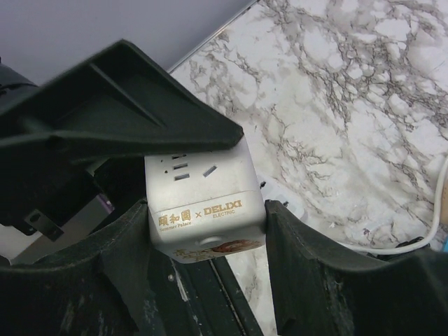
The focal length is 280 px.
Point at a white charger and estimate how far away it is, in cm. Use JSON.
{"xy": [207, 213], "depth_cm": 12.9}
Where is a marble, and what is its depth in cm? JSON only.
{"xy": [333, 85], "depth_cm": 47.8}
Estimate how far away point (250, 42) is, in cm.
58.3
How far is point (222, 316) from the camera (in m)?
0.438
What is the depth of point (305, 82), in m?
0.502
